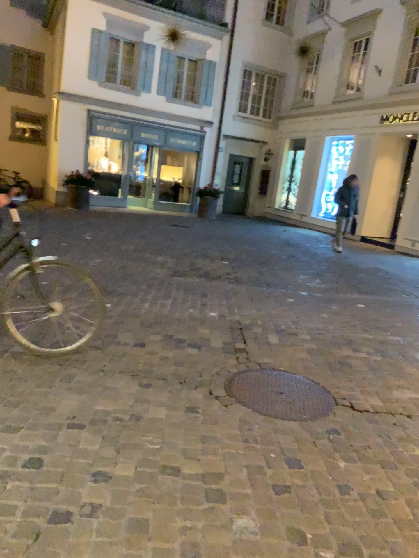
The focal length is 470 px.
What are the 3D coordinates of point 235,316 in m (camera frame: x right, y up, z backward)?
(0.26, -0.42, -4.53)

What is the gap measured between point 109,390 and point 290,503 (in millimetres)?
1289

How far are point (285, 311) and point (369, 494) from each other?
111 inches

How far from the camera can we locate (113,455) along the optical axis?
2154 mm

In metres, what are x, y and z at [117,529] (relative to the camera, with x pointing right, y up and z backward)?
(-0.33, -0.94, -1.70)

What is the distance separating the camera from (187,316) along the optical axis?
436 cm

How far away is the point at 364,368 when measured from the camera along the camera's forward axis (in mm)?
3645

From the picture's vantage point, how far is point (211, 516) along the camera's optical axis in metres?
1.85

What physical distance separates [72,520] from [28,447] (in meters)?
0.53

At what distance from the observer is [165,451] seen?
2256 mm

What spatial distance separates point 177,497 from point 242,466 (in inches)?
15.9

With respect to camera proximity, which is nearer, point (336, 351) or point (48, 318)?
point (48, 318)

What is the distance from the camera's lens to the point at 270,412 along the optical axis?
281 cm

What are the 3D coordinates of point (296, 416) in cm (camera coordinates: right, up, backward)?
(53, -86, -279)

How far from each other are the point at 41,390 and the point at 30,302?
1423 millimetres

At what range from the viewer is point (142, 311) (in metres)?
4.30

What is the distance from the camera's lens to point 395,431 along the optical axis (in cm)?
273

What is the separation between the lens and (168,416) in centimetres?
260

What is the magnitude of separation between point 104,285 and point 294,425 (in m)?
2.90
